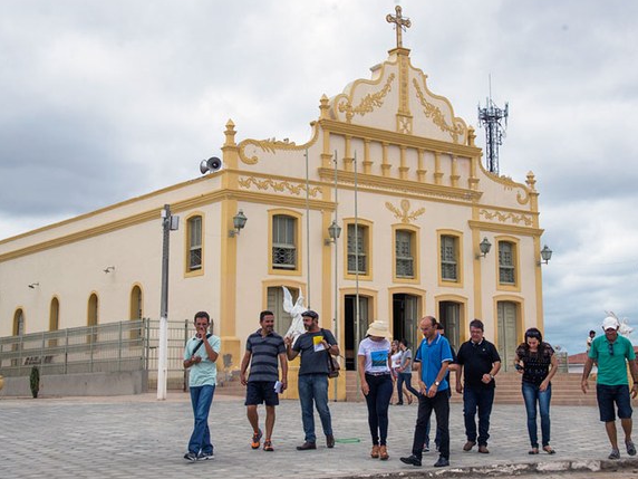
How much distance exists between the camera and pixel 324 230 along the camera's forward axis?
28.9 m

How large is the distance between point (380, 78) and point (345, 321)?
8298 millimetres

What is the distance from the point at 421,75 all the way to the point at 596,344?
22208 millimetres

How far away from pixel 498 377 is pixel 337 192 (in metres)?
7.58

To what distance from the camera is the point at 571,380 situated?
27148 millimetres

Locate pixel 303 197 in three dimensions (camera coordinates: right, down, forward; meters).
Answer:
(-0.47, -1.32, 28.73)

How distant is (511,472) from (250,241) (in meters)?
18.1

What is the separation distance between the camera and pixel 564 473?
33.4 feet

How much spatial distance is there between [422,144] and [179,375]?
11.7 m

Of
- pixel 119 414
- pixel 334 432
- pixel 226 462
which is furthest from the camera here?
pixel 119 414

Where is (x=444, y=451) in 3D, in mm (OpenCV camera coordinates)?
(1378, 2327, 10129)

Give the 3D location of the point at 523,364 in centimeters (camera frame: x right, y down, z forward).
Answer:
(260, 159, 1171)

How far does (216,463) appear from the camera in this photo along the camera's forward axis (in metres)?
10.3

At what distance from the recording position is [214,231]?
27390 millimetres

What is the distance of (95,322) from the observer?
33.2 meters

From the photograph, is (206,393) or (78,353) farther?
(78,353)

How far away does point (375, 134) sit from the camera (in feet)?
100.0

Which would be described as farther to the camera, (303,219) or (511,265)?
(511,265)

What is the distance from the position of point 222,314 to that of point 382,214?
6816 mm

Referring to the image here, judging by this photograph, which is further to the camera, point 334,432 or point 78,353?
point 78,353

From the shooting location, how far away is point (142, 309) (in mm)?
30270

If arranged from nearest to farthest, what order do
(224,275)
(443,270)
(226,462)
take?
(226,462)
(224,275)
(443,270)

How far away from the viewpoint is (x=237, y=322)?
87.9 feet
